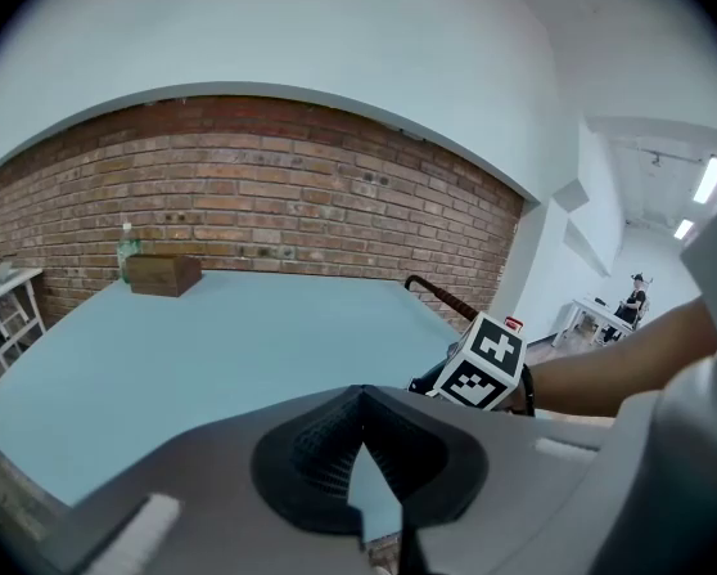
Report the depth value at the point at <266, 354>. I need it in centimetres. 35.2 centimetres
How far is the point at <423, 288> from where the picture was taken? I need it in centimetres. 98.7 centimetres
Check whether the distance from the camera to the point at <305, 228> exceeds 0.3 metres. yep
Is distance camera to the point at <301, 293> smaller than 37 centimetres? nope
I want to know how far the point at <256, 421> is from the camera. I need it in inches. 2.5 inches
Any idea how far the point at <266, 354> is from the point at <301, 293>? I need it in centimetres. 29.1 centimetres
